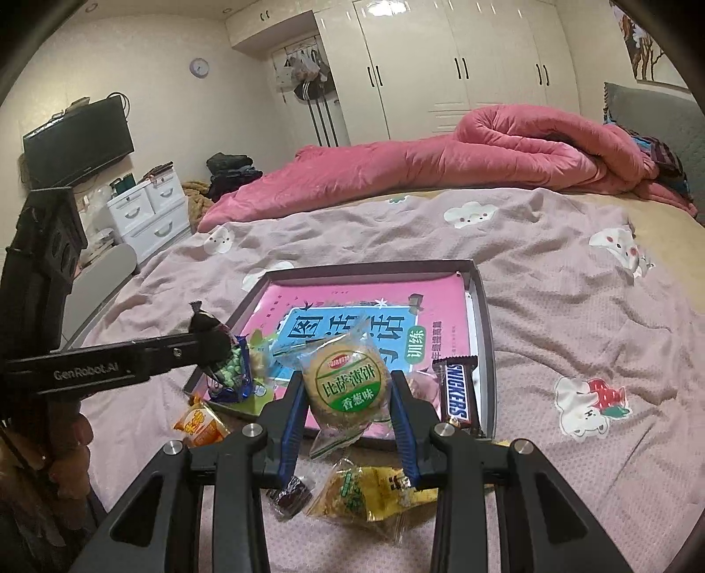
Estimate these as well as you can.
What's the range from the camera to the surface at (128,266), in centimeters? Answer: 103.5cm or so.
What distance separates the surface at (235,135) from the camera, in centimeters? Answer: 212.0cm from the camera.
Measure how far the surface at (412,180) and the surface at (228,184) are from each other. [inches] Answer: Somewhere around 66.9in.
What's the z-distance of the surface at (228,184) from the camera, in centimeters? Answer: 179.3cm.
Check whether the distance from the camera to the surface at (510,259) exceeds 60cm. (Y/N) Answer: N
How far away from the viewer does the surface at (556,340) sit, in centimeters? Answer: That's 20.5cm.
